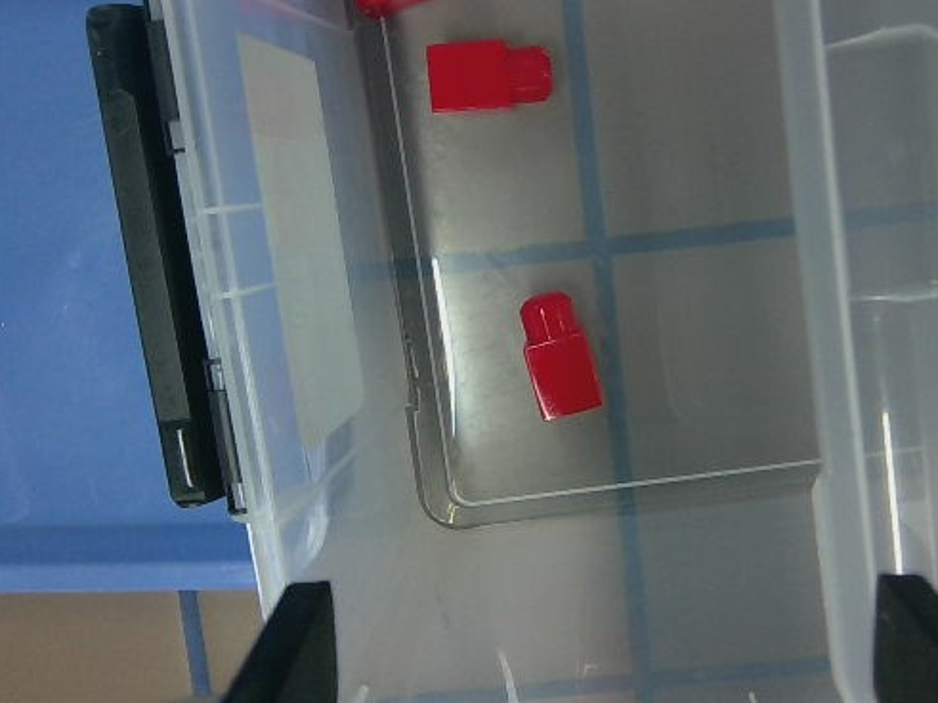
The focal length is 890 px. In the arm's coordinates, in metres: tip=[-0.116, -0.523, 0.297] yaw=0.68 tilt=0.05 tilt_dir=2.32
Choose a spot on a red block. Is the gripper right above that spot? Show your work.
Red block: at (560, 365)
Where the gripper would land: (563, 366)
Gap right in the picture: about -0.001 m
Gap up in the picture: about 0.000 m
Picture right, in the arm's axes = (cos(yaw), sin(yaw)) = (cos(0.68), sin(0.68)) = (0.778, 0.629)
Picture up, in the arm's axes = (-sin(yaw), cos(yaw)) = (-0.629, 0.778)
Move = gap right * picture right + gap up * picture up = -0.001 * (0.778, 0.629) + 0.000 * (-0.629, 0.778) = (-0.001, -0.001) m
Target = tip + move = (-0.116, -0.523) + (-0.001, -0.001) = (-0.117, -0.524) m
Length of the move = sqrt((-0.001)^2 + (-0.001)^2) = 0.001 m
Lined up (within 0.02 m)? 0.001 < 0.02, so yes
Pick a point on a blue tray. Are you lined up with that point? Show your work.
Blue tray: at (39, 470)
Where the gripper would land: (563, 366)
Gap right in the picture: about -0.278 m
Gap up in the picture: about -0.057 m
Picture right, in the arm's axes = (cos(yaw), sin(yaw)) = (cos(0.68), sin(0.68)) = (0.778, 0.629)
Picture up, in the arm's axes = (-sin(yaw), cos(yaw)) = (-0.629, 0.778)
Move = gap right * picture right + gap up * picture up = -0.278 * (0.778, 0.629) + (-0.057) * (-0.629, 0.778) = (-0.180, -0.219) m
Target = tip + move = (-0.116, -0.523) + (-0.180, -0.219) = (-0.296, -0.742) m
Length of the move = sqrt((-0.180)^2 + (-0.219)^2) = 0.283 m
Lined up (within 0.02 m)? 0.283 >= 0.02, so no
